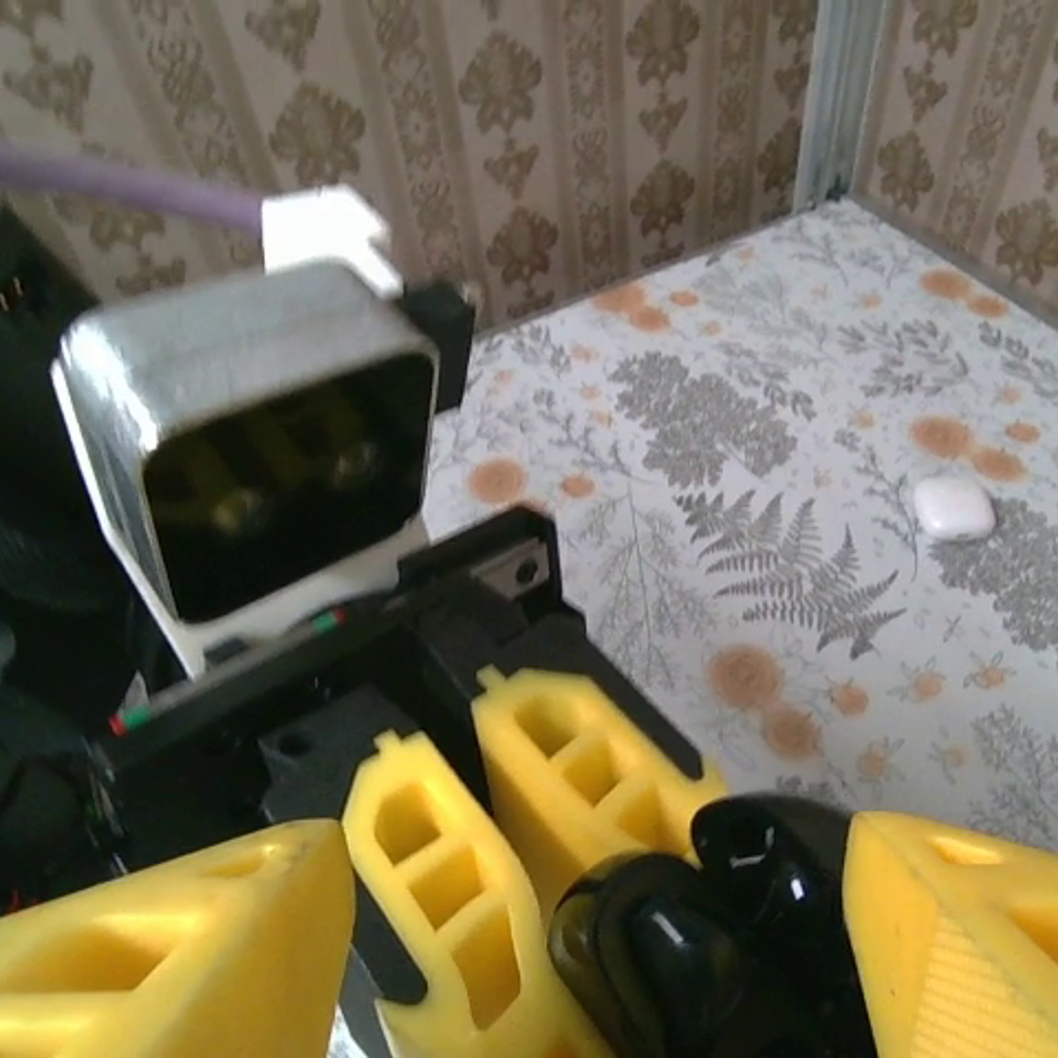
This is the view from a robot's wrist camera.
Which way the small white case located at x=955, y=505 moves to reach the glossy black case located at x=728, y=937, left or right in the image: left.
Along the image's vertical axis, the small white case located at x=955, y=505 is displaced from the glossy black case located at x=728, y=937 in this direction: up.
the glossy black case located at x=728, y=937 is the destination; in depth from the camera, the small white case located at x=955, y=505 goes closer
